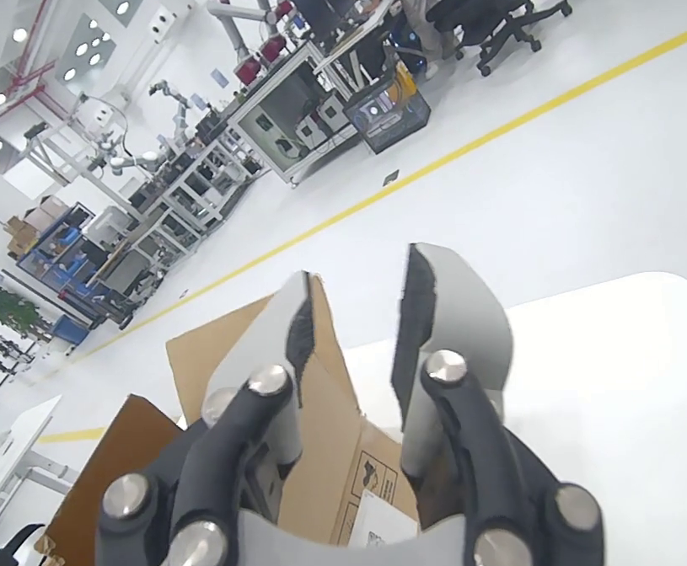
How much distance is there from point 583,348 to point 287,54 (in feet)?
11.10

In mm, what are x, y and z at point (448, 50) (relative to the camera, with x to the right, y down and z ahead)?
(806, -1813, 3035)

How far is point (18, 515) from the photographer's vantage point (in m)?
3.00

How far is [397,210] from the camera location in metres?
2.24

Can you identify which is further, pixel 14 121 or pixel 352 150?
pixel 14 121

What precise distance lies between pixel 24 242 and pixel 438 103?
15.181ft

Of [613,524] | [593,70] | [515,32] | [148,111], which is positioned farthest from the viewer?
[148,111]

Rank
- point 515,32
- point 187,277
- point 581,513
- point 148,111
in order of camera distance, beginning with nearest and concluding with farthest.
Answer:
point 581,513, point 515,32, point 187,277, point 148,111

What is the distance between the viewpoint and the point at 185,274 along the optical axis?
4.44 metres

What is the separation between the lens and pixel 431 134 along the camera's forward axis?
2.60 m

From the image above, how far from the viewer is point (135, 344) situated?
3874mm

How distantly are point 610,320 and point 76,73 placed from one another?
7.80 meters

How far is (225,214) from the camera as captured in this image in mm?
4951

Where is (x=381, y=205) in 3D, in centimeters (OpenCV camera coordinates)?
(21.6, -46.8, 242.7)

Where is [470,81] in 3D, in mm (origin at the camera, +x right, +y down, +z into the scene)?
(872, -1404, 2717)

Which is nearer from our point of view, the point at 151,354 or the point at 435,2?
the point at 435,2

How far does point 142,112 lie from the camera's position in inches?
225.20

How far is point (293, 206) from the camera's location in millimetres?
3513

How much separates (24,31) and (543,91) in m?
6.58

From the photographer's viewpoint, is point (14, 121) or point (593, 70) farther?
point (14, 121)

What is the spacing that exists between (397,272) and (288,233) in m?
1.49

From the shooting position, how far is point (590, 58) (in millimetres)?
1897

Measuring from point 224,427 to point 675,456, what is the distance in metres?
0.37
